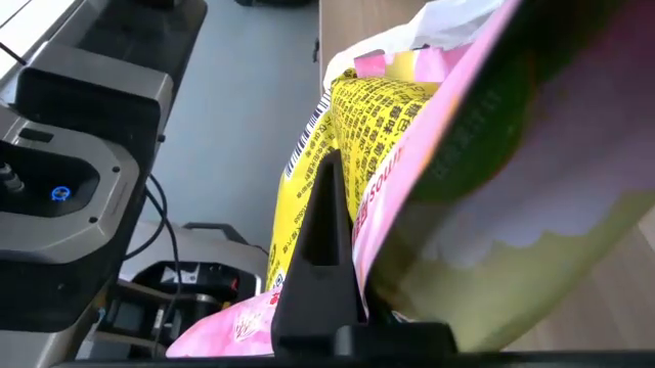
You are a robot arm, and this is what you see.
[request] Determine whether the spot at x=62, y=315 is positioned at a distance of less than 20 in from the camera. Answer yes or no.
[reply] Yes
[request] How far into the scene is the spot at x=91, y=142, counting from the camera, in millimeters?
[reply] 350
